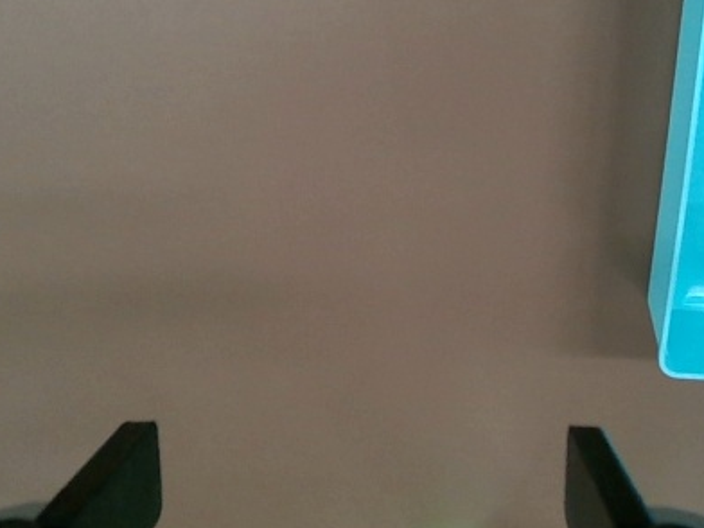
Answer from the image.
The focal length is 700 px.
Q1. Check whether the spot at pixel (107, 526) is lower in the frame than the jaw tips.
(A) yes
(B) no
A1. A

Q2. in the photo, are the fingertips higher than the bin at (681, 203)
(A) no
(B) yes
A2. A

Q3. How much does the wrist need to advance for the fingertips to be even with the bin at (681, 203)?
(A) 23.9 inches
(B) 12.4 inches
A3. B

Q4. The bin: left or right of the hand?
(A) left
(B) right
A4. B

